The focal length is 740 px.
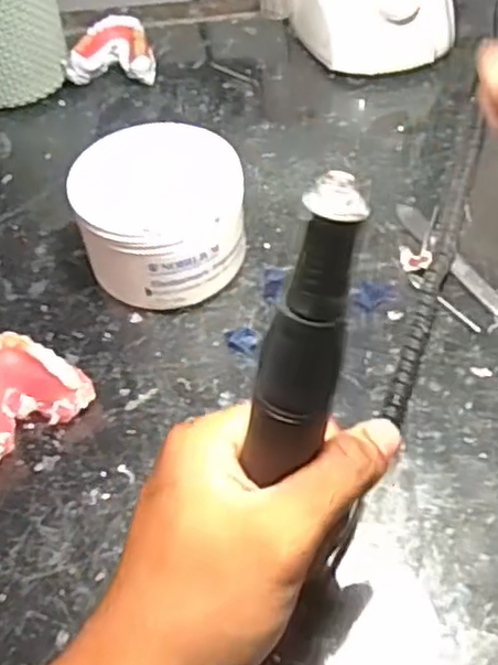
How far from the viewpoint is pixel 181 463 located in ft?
0.841

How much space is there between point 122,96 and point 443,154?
24.6cm

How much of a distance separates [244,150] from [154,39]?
0.170m

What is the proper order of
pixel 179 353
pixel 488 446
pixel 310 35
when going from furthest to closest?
pixel 310 35 > pixel 179 353 > pixel 488 446

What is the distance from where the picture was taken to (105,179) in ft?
1.289

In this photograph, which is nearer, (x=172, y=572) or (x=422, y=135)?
(x=172, y=572)

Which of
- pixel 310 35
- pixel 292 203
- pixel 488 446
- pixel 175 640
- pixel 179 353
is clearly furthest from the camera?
pixel 310 35

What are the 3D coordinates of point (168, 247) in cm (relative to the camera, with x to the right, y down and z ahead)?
(-4.2, -4.4, 38.4)

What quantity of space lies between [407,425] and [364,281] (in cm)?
9.7

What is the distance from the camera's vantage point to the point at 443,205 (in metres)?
0.445

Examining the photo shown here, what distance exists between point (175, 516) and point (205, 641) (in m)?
0.039

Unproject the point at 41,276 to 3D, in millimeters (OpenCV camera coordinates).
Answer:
(-122, -33, 440)

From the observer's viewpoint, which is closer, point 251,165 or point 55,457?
point 55,457

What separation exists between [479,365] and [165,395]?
0.163m

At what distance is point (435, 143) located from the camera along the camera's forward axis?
494 millimetres

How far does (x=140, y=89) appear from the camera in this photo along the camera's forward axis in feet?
1.847

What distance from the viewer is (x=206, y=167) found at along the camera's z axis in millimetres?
404

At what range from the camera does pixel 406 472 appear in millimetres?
342

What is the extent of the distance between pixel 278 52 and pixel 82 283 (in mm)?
274

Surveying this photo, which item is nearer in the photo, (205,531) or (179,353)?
(205,531)

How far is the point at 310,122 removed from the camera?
0.521 metres

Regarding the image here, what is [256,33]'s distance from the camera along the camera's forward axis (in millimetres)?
606

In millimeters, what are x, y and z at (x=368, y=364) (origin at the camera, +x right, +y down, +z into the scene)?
(62, 17, 385)
